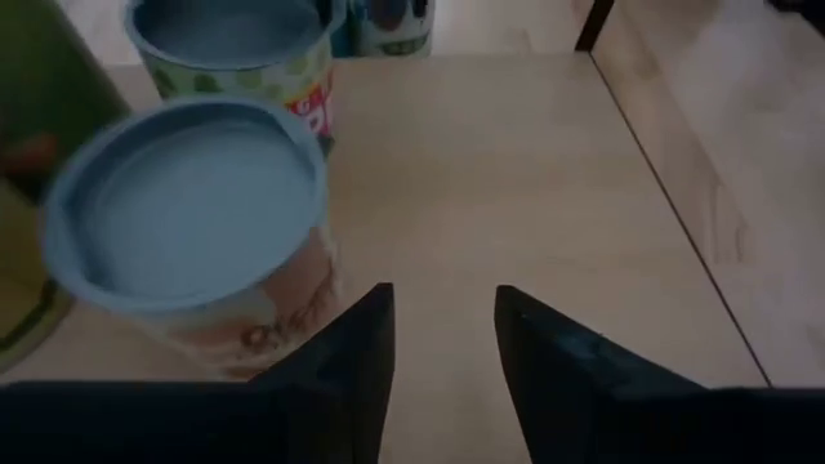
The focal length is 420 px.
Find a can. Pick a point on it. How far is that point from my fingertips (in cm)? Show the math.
Where the fingertips would meet: pixel (454, 309), depth: about 11.0 cm
Can: pixel (187, 242), depth: about 10.1 cm
Ahead = object depth - fingertip depth = 10.1 - 11.0 = -0.9 cm
Right of the fingertips: about -6.6 cm
Down from the fingertips: about -1.7 cm
Distance = sqrt(ahead^2 + right^2 + down^2) = sqrt((-0.9)^2 + (-6.6)^2 + (-1.7)^2) = 6.9 cm
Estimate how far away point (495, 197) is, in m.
0.18
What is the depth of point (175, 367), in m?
0.14
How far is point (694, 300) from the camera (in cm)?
15.4
